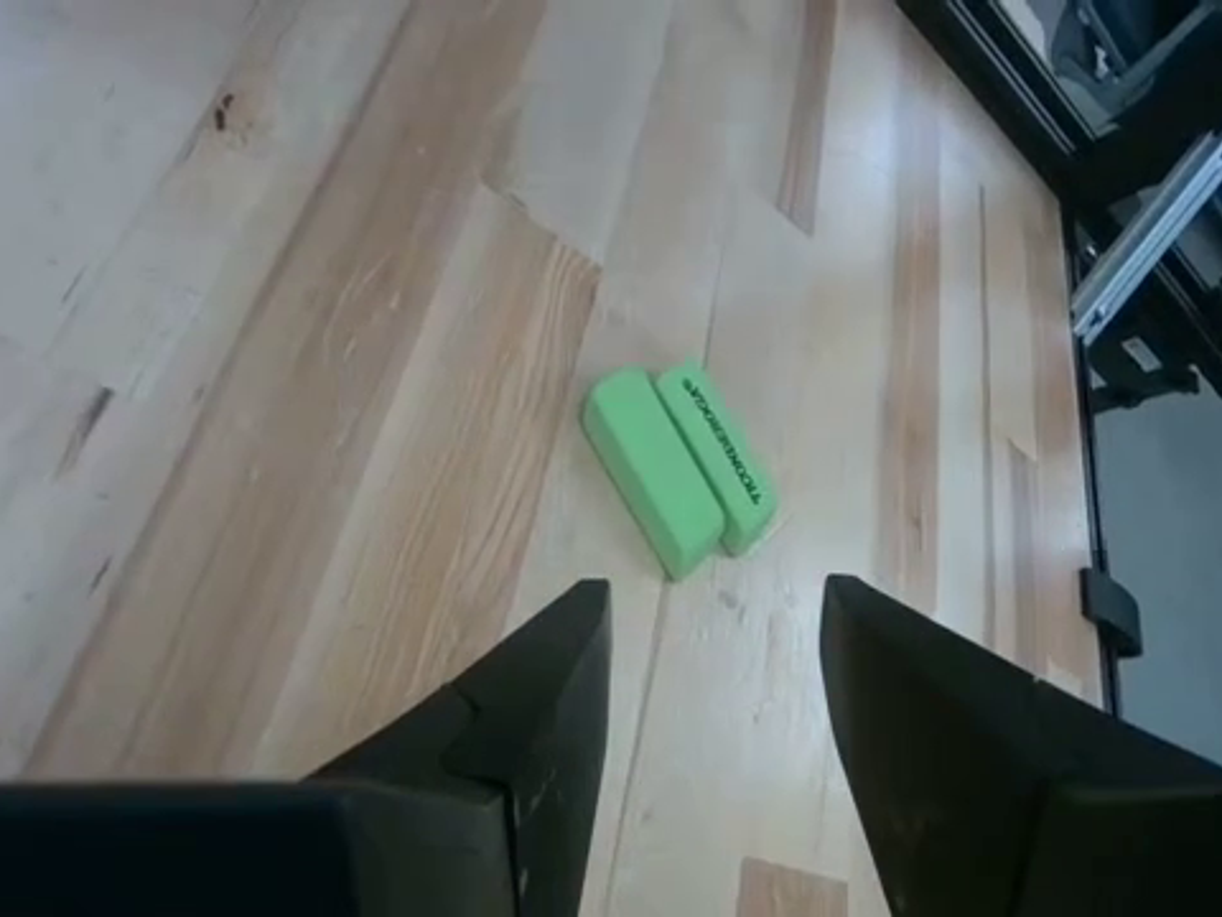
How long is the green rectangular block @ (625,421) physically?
about 5.6 cm
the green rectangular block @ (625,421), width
about 2.3 cm
